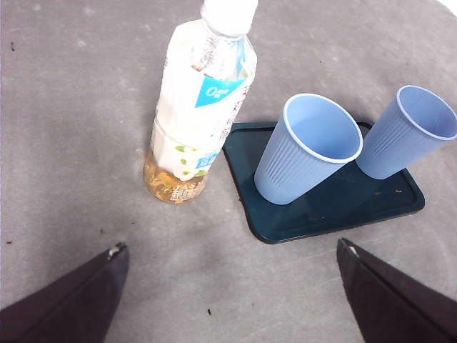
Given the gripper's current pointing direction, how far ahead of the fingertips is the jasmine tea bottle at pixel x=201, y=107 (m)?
0.118 m
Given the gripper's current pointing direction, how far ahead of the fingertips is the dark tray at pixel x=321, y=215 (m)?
0.234 m
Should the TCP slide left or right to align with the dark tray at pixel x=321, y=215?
right
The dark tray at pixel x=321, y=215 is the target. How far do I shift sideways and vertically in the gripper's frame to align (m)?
right by 0.102 m, down by 0.110 m
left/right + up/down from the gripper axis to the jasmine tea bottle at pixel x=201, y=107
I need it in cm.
left by 2.4 cm, up by 3.5 cm
